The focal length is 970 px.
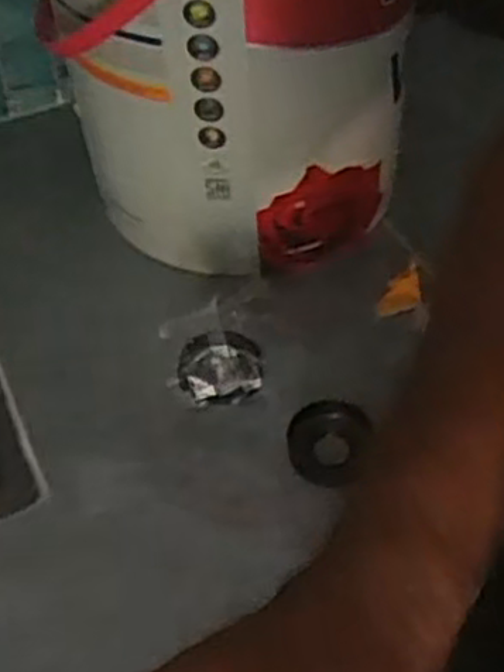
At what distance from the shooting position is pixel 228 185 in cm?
72.2

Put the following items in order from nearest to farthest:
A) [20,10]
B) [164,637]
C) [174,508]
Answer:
[164,637]
[174,508]
[20,10]

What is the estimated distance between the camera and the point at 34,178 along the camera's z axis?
2.952ft

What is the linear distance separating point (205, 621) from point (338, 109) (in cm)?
35.9

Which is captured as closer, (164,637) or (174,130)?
(164,637)

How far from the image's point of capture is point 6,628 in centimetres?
61.3

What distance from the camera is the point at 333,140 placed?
713mm

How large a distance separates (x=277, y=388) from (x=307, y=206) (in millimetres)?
146

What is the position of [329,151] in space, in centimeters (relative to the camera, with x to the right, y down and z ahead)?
(5.8, -13.8, 71.8)

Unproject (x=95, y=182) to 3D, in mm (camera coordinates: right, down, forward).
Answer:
(-140, -138, 871)

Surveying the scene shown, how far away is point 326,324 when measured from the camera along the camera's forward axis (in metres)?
0.744

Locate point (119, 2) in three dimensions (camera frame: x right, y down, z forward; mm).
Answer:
(-83, -210, 601)

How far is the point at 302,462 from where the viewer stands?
2.200 ft

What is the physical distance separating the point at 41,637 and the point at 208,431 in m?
0.187

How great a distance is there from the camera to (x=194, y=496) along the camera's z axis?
67.3 centimetres

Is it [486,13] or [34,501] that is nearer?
[34,501]

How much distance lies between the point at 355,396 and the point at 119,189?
269 millimetres

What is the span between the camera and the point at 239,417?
722 millimetres

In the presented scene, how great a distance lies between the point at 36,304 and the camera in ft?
2.583

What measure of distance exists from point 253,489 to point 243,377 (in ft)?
0.250

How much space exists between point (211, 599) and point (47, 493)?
0.135m

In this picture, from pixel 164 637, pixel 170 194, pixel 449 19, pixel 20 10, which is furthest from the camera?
pixel 449 19
